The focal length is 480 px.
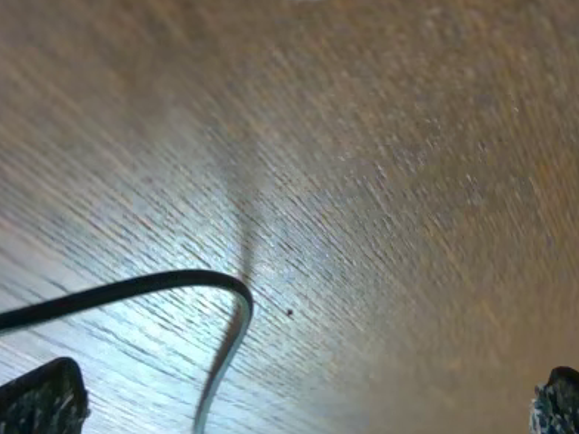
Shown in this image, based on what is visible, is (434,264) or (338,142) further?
(434,264)

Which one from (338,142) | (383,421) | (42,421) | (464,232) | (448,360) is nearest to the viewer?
(42,421)

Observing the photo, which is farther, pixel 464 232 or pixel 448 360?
pixel 448 360

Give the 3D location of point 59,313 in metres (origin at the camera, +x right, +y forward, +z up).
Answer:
(-0.066, 0.143, -0.028)

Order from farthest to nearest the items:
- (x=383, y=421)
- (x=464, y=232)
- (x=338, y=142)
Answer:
(x=383, y=421) > (x=464, y=232) > (x=338, y=142)

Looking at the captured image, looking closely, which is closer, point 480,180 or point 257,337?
point 480,180

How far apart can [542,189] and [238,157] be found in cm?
8.7

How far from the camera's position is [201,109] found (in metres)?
0.111

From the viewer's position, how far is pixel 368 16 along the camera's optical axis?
0.102m

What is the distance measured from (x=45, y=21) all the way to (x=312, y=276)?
9.2cm

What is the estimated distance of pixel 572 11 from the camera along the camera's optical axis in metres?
0.104

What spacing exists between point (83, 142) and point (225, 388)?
0.339ft

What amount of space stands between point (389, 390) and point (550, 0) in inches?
5.73

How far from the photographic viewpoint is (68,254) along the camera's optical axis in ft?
0.432

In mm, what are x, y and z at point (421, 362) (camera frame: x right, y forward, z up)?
(50, 178, -55)

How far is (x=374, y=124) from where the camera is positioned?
0.117m

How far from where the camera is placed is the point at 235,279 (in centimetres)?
14.3

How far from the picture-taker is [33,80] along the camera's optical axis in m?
0.104

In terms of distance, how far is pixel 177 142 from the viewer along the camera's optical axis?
0.115 m

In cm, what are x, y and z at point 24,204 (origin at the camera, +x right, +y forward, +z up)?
(-6.5, 12.2, 0.3)

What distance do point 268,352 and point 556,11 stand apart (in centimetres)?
13.0

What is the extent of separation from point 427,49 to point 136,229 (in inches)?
3.36

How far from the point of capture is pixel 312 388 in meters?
0.181
